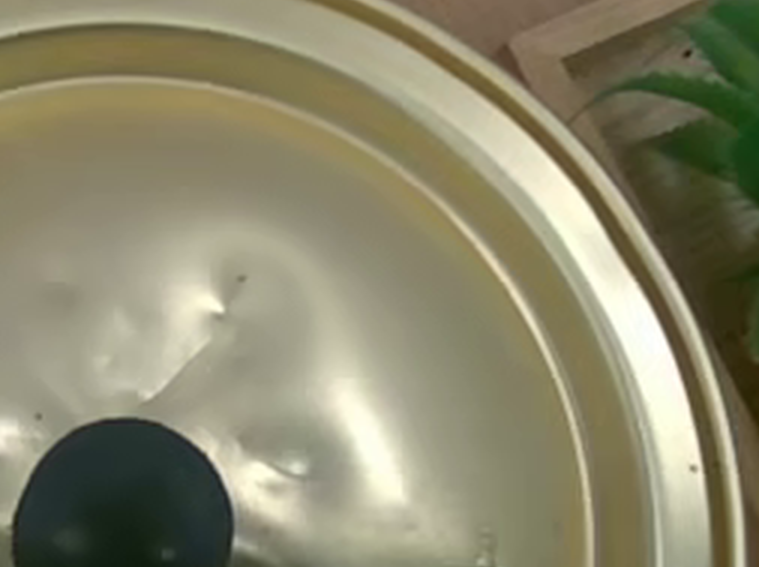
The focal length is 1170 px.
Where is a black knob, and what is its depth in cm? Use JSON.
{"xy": [121, 532], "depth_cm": 14.3}
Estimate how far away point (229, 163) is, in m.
0.17
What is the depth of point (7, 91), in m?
0.17
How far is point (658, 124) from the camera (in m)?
0.24
